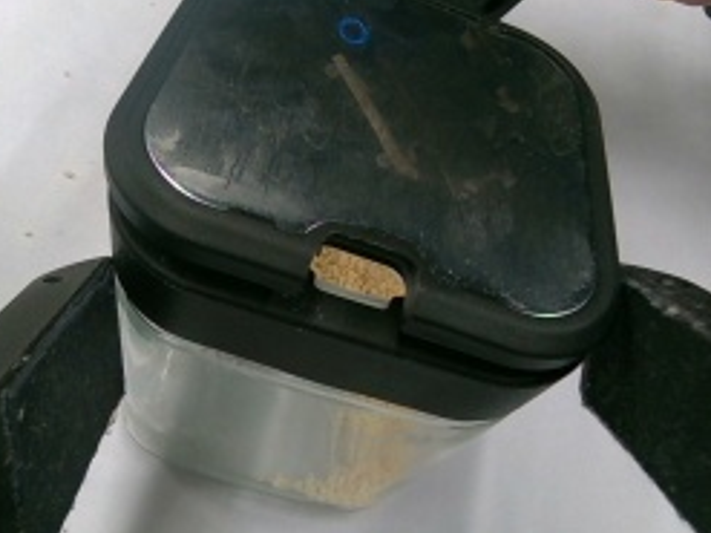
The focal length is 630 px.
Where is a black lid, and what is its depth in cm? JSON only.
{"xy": [343, 119], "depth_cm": 10.3}
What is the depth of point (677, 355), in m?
0.08
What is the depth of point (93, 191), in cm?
18.3
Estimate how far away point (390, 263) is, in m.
0.09
